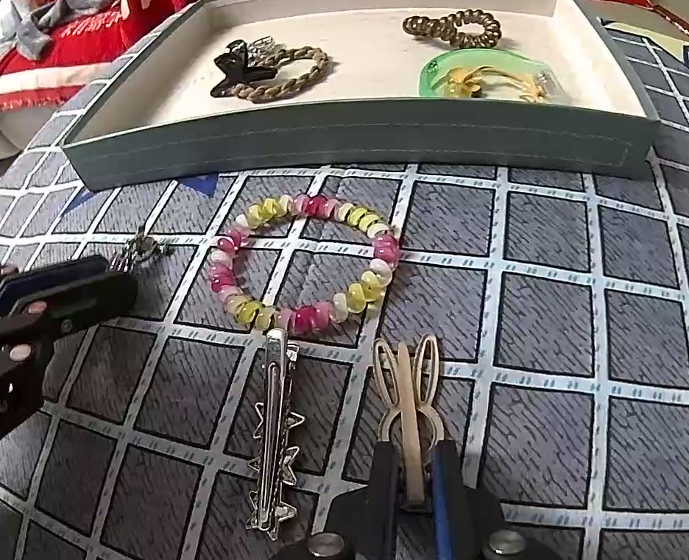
Q1. Compared with the gold bunny-ear hair clip seen at (408,379), is point (394,68) farther from the camera? (yes/no)
A1. yes

Q2. Range to the long silver hair clip seen at (274,423) in millimeters?
A2. approximately 129 millimetres

Q3. Estimate the camera's range to point (146,288). Measure in millimeters.
A3. approximately 179 millimetres

Q4. What is the distance between the camera and point (65,558) in millimeters?
A4. approximately 117 millimetres

Q5. So how far away from us is point (517,497) in this picture in millimeters?
A5. approximately 111 millimetres

Q6. Quick one: point (281,80) nearer the lens than point (617,334)? (yes/no)
A6. no

